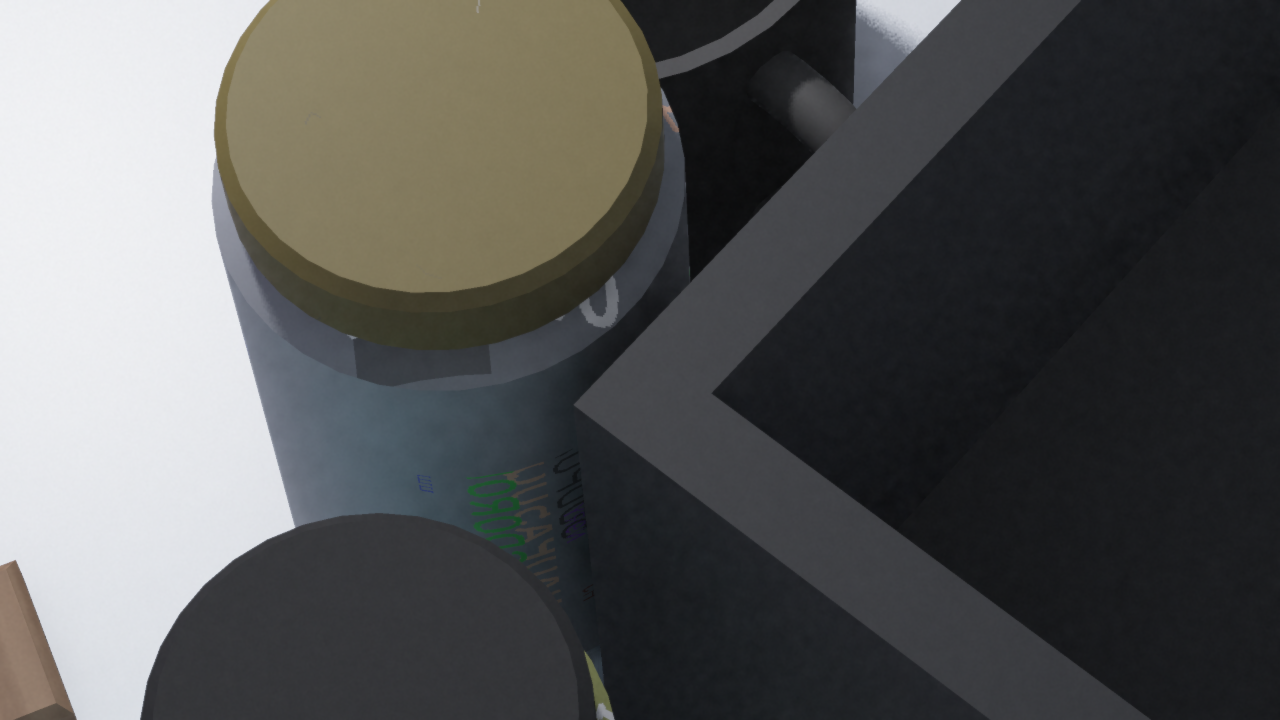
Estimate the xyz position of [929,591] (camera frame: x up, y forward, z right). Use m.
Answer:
(-0.031, 0.500, 0.038)

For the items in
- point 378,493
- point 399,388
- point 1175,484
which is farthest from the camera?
point 1175,484

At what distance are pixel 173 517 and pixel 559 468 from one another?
0.11 m

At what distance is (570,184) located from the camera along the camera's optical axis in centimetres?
52.2

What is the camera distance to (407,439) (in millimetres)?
545

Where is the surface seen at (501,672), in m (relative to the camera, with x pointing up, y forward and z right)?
(-0.041, 0.496, -0.018)

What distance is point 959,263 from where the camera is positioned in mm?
571

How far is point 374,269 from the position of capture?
51.7 centimetres

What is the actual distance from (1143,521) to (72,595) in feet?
0.59

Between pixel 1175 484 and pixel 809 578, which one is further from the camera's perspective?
pixel 1175 484

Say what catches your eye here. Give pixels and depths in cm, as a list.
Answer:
- jar [446,253]: 51.8 cm

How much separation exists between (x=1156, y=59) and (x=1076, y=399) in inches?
2.97

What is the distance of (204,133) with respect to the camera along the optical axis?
677mm

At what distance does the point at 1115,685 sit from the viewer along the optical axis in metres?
0.62

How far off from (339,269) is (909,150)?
8.2 cm

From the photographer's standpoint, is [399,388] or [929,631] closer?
[929,631]

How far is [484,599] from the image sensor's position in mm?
501

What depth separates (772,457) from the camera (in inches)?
20.07
